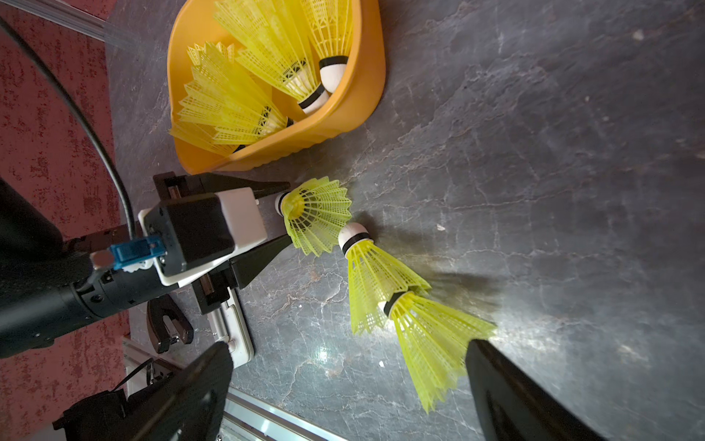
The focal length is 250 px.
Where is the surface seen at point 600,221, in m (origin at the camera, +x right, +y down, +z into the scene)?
(0.144, 0.003, 0.141)

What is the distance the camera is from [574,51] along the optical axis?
0.143 meters

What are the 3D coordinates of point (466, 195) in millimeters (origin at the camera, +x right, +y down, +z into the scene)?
(86, -14, 178)

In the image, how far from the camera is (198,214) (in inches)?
5.54

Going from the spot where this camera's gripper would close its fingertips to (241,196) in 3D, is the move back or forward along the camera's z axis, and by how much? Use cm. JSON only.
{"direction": "forward", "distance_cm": 6.2}

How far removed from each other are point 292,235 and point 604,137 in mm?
221

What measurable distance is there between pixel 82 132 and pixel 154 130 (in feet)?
1.008

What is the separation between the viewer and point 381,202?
214 mm

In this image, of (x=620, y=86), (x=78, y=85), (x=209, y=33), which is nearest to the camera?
(x=620, y=86)

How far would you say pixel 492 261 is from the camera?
171mm

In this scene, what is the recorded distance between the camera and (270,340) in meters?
0.304

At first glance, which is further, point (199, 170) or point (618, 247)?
point (199, 170)

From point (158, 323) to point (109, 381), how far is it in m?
0.386

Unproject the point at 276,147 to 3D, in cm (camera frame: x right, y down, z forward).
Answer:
(-6.0, -5.3, 20.8)

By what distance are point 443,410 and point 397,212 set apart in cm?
14.9

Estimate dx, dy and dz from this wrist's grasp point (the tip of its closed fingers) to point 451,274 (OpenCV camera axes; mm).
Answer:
(77, -10, 91)

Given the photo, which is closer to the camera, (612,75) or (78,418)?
(612,75)

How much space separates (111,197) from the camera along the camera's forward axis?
0.628 meters

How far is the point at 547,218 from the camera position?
153 mm

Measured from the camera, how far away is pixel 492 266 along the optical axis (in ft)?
0.561

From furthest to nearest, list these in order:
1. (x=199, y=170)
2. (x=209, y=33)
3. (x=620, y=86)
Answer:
(x=209, y=33)
(x=199, y=170)
(x=620, y=86)

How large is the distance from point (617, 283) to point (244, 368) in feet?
1.262

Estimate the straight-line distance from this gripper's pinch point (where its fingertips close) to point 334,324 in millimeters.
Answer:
162

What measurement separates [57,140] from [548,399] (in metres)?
0.893

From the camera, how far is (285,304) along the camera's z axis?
0.287 meters

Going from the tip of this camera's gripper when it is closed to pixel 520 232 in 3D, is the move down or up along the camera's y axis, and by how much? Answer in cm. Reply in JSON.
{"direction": "up", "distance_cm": 4.1}
